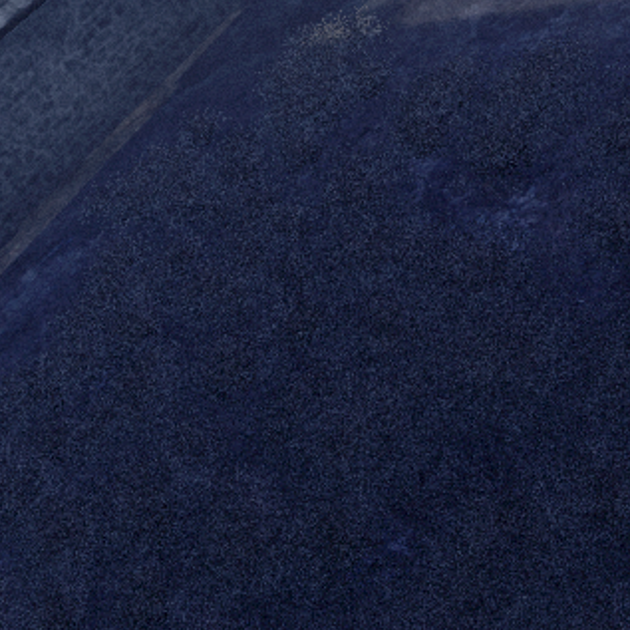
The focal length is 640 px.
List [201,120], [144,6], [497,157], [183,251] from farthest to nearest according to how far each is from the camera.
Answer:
1. [144,6]
2. [201,120]
3. [183,251]
4. [497,157]

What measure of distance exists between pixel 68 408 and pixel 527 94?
6.11 m

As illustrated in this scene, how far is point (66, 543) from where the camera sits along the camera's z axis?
227 inches

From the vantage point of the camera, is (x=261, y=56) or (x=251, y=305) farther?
(x=261, y=56)

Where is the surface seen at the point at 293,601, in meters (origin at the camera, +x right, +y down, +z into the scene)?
(-0.18, 1.98, 4.64)

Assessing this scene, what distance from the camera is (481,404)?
4965 millimetres

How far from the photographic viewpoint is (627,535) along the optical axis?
4.17 metres

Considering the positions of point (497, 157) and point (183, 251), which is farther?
point (183, 251)

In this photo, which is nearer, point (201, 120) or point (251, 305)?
point (251, 305)

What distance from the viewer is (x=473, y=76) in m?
7.96

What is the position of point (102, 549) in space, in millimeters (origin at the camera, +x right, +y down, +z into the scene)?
(-1861, 2007, 5498)

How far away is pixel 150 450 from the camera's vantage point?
244 inches

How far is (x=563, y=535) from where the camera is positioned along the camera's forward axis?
4.28 meters

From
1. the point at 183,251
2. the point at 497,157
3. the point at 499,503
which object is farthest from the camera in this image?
the point at 183,251

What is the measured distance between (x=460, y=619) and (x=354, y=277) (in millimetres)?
3219

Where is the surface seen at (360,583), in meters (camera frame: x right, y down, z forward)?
(0.30, 1.93, 4.87)

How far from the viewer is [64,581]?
5586 millimetres

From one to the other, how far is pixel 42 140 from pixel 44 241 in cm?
236

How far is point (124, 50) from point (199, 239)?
6.89m

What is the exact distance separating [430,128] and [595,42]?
1.90 m

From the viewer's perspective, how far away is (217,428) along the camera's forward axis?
6208 millimetres

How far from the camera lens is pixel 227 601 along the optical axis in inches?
195

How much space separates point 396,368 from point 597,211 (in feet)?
7.20
